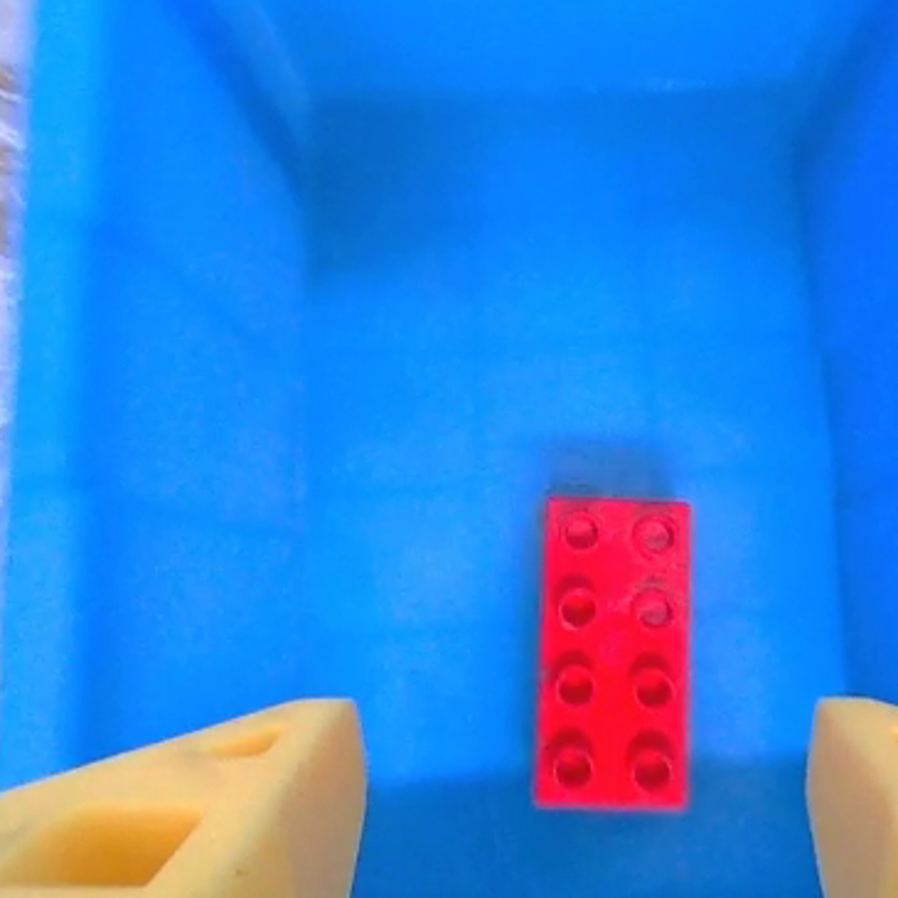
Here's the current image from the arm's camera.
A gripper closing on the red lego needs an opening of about 3.1 cm.
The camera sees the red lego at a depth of 20.2 cm.
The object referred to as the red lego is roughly 6.4 cm long.
